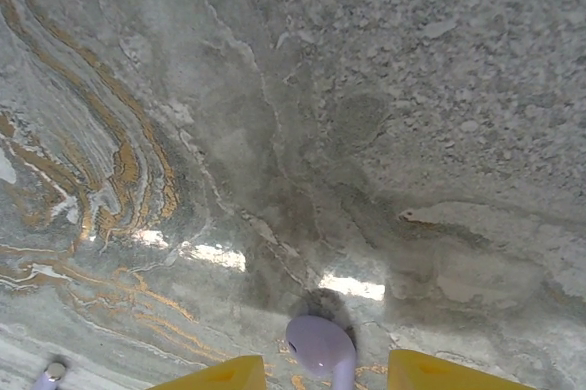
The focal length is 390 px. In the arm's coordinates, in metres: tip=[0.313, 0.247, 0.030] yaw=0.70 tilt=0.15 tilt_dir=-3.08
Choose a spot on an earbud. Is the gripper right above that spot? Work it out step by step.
Earbud: at (321, 346)
Where the gripper would land: (329, 347)
Gap right in the image: about -0.003 m
Gap up in the image: about 0.000 m
Image right, in the arm's axes = (cos(yaw), sin(yaw)) = (cos(0.70), sin(0.70)) = (0.765, 0.644)
Image up, in the arm's axes = (-sin(yaw), cos(yaw)) = (-0.644, 0.765)
Move = gap right * image right + gap up * image up = -0.003 * (0.765, 0.644) + 0.000 * (-0.644, 0.765) = (-0.002, -0.002) m
Goal = tip + move = (0.313, 0.247) + (-0.002, -0.002) = (0.311, 0.245) m
Distance to move = sqrt((-0.002)^2 + (-0.002)^2) = 0.003 m
Lined up (within 0.02 m)? 0.003 < 0.02, so yes
